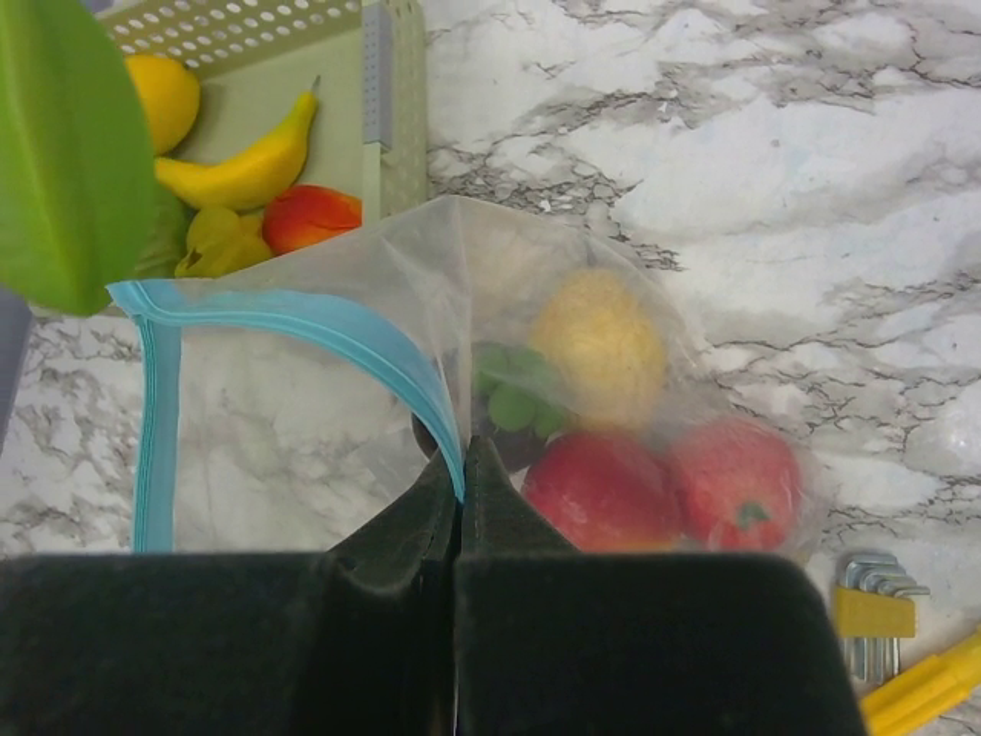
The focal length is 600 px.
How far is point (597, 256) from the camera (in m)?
0.347
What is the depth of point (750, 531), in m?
0.256
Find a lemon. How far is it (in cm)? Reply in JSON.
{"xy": [169, 91], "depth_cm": 43.8}
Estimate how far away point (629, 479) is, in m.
0.255
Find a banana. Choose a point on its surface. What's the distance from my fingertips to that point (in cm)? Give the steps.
Where the fingertips would meet: at (469, 451), depth ≈ 14.9 cm
Banana: at (256, 175), depth ≈ 41.1 cm
Ahead = object depth - fingertip depth = 41.1 - 14.9 = 26.2 cm
Right of the fingertips ≈ -15.7 cm
Down from the fingertips ≈ -15.4 cm
Distance = sqrt(ahead^2 + right^2 + down^2) = sqrt(26.2^2 + (-15.7)^2 + (-15.4)^2) = 34.2 cm
